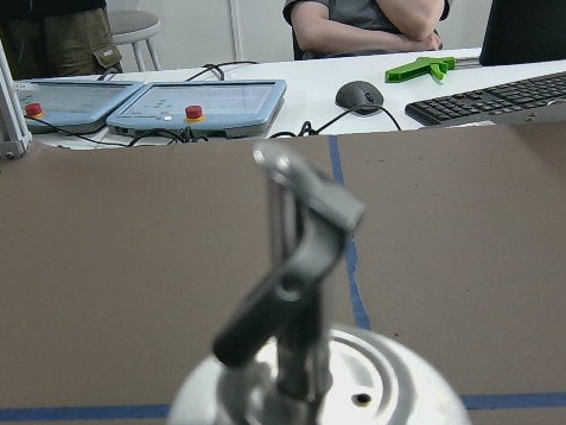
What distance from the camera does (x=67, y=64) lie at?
1567 mm

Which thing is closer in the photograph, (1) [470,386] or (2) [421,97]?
(1) [470,386]

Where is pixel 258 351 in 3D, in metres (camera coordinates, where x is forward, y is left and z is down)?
(0.183, 0.008, 0.047)

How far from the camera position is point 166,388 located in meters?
0.344

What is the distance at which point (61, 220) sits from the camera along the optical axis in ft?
1.736

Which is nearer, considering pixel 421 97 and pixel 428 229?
pixel 428 229

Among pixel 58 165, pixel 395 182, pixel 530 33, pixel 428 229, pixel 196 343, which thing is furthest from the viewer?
pixel 530 33

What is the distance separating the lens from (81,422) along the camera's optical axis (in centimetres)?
32.5

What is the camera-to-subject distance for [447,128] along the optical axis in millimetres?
663

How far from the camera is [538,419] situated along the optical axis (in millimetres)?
313

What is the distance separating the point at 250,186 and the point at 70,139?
538 mm

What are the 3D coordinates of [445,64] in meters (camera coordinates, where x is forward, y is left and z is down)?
(1.151, -0.336, -0.306)

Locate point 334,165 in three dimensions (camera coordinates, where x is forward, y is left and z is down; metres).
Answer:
(0.600, -0.055, -0.051)

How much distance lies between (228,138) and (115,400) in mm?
630

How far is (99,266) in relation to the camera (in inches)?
18.17

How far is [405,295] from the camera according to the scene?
1.348 ft

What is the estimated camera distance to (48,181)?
60.5 centimetres

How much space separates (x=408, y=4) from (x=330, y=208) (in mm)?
1370

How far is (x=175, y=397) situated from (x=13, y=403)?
0.337ft

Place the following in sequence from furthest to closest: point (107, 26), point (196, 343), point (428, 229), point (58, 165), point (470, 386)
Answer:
point (107, 26) → point (58, 165) → point (428, 229) → point (196, 343) → point (470, 386)

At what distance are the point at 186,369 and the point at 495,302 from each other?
222 mm

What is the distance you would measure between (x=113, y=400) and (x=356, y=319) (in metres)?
0.170

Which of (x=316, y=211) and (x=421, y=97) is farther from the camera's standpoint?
(x=421, y=97)
